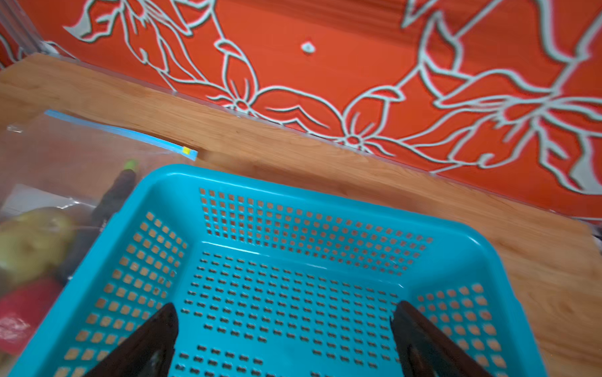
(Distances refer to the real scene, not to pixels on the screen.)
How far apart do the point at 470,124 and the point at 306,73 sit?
26.6 centimetres

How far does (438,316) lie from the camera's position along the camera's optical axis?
0.257 metres

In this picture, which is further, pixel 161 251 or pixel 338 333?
pixel 338 333

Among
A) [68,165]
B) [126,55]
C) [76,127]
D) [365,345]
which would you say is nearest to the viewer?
[365,345]

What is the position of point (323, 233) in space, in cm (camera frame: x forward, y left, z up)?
(25.6, -2.4, -4.7)

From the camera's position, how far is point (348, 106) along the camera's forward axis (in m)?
0.391

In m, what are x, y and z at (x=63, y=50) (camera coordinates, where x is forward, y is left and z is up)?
(0.473, 0.545, 0.296)

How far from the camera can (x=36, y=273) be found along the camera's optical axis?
0.215m

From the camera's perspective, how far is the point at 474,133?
1.207 ft

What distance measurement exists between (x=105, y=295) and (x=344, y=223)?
22.4 cm

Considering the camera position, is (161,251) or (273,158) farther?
(273,158)

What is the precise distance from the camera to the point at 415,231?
0.786 ft

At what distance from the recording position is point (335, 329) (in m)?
0.264

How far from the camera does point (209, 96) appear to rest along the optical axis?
45.6 cm

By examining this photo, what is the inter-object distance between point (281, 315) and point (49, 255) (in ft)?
0.875

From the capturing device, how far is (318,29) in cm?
31.7

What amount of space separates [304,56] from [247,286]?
32.4 centimetres

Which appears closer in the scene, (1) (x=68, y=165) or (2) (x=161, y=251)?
(2) (x=161, y=251)

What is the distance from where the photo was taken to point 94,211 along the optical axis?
0.278 metres

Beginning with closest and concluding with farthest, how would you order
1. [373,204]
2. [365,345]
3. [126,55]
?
[373,204]
[365,345]
[126,55]

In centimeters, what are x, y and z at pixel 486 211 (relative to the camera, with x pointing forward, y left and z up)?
(39.1, -30.5, -3.5)

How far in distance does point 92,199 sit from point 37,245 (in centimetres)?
8.7

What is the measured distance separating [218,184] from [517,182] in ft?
1.621
